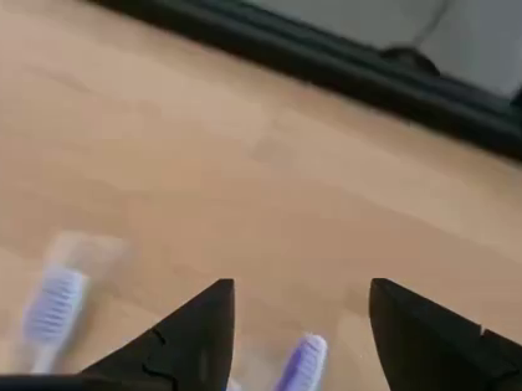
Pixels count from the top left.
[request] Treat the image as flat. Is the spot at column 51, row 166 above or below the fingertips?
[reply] Above
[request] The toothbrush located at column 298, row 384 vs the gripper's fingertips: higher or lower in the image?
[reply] Lower
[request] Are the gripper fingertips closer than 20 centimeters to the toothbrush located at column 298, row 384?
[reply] Yep
